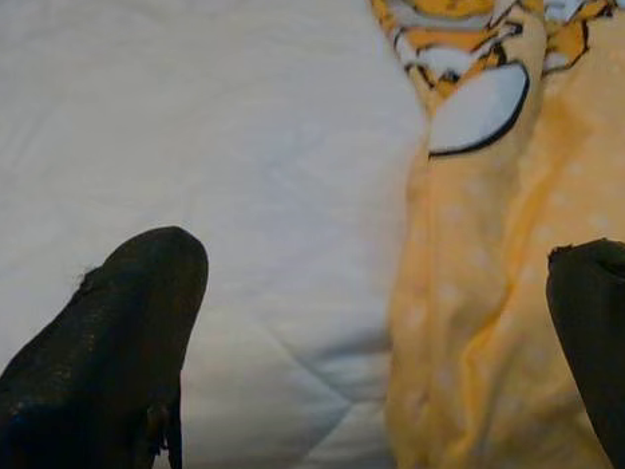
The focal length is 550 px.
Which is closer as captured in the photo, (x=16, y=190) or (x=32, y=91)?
(x=16, y=190)

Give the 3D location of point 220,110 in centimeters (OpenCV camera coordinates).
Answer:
(-8.3, -11.2, 49.6)

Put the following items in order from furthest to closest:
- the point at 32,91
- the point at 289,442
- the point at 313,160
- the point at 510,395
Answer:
the point at 32,91, the point at 313,160, the point at 289,442, the point at 510,395

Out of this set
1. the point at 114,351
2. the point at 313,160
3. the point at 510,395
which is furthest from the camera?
the point at 313,160

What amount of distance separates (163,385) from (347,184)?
32.1cm

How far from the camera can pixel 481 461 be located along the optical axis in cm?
28.9

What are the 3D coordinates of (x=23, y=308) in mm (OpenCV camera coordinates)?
(-180, 46, 347)

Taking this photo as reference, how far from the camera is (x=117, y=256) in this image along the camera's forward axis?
87 millimetres

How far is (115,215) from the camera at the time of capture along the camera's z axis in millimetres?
401

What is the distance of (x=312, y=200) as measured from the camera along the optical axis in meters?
0.38

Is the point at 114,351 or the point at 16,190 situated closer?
the point at 114,351

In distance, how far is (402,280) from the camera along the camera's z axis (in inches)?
11.83

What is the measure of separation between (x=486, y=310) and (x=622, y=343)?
0.695 ft

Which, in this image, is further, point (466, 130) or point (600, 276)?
point (466, 130)

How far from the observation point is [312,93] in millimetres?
498

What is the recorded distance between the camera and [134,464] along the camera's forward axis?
7.1 cm

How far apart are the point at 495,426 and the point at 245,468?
0.14 metres

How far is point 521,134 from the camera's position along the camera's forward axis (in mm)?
348

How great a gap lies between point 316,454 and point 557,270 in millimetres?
253

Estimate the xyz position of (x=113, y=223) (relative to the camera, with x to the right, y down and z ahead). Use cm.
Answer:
(-14.2, -0.8, 39.5)

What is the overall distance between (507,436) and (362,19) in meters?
0.49

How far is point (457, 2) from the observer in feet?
1.95

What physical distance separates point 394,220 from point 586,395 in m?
0.27
